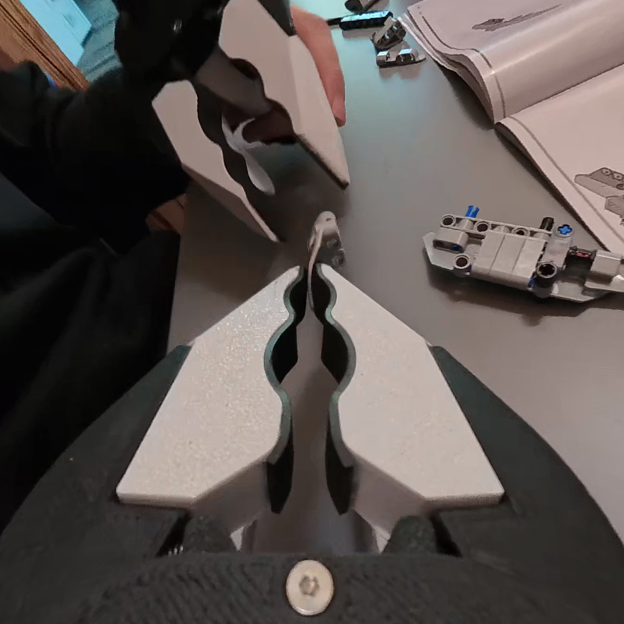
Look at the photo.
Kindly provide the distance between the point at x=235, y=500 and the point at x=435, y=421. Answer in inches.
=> around 1.5 in
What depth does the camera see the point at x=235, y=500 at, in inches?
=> around 2.7 in
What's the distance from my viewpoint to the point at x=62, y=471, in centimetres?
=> around 6.7 cm
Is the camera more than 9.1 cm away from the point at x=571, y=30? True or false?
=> true
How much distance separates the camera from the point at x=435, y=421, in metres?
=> around 0.077 m
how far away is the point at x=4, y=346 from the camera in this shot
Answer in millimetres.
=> around 234 mm
